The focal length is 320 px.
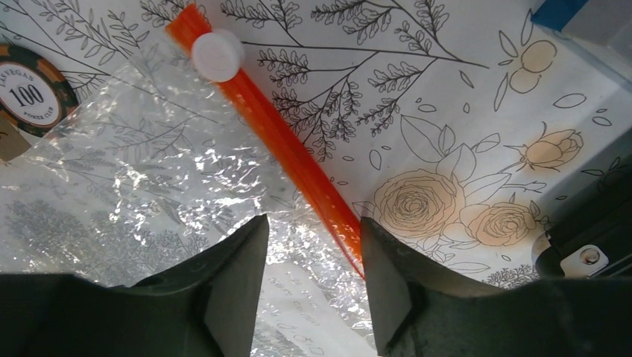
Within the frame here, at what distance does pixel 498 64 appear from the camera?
0.107 meters

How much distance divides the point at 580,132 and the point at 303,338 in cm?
19.3

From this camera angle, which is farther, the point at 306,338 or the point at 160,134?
the point at 306,338

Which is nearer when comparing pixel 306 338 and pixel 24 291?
pixel 24 291

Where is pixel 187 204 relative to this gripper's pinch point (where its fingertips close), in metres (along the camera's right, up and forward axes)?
(-0.063, 0.008, 0.011)

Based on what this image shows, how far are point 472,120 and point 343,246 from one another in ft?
0.263

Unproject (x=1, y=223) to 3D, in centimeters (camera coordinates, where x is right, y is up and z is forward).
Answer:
(-18.7, -2.5, 18.7)

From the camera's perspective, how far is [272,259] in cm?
17.5

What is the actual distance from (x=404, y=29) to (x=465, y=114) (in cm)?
3.9

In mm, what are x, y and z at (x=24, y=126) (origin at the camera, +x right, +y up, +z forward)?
(-131, 25, 142)

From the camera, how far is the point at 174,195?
0.158 metres

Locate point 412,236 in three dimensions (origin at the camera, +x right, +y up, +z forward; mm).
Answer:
(46, -27, 155)

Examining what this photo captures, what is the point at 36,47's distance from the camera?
124 millimetres

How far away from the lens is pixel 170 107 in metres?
0.131

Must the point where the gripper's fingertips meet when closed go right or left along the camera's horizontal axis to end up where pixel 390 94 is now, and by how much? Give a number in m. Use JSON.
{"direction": "right", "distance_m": 0.029}

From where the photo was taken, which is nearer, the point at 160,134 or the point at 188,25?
the point at 188,25

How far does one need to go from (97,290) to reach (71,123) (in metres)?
0.136

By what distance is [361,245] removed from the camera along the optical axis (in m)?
0.151

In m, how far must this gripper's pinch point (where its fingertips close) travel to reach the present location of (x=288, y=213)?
0.014

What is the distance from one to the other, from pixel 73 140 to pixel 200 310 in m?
0.129

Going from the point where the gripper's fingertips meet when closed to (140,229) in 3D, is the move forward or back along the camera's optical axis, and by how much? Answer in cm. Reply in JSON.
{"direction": "forward", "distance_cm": 2.6}

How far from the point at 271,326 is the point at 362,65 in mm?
177

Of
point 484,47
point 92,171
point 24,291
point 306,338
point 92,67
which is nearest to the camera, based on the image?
point 24,291

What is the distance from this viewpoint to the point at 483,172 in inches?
5.15

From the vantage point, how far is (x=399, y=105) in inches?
4.69

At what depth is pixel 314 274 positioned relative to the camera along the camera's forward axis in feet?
0.586

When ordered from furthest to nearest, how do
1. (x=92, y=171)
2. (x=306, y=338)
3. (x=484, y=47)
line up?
(x=306, y=338), (x=92, y=171), (x=484, y=47)
